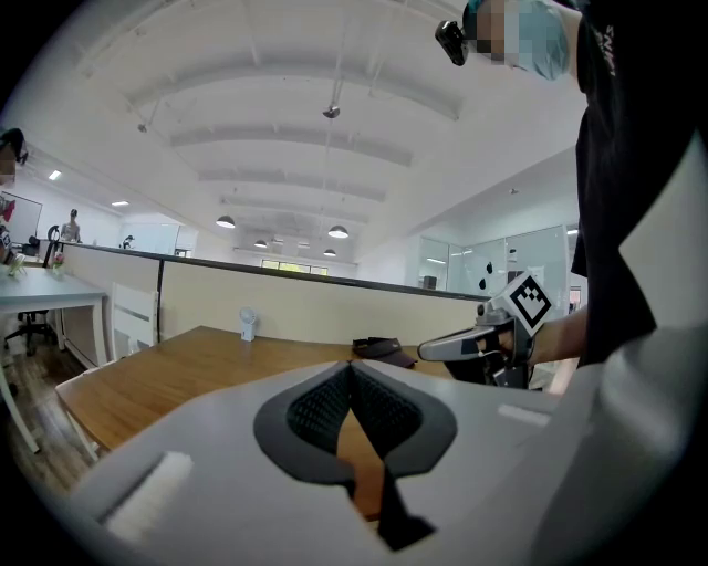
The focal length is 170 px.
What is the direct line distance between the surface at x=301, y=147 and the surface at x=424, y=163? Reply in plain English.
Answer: Just about 243 cm.
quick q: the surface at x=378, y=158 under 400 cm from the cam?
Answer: Yes.
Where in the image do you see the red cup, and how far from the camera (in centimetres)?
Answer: I don't see a red cup.
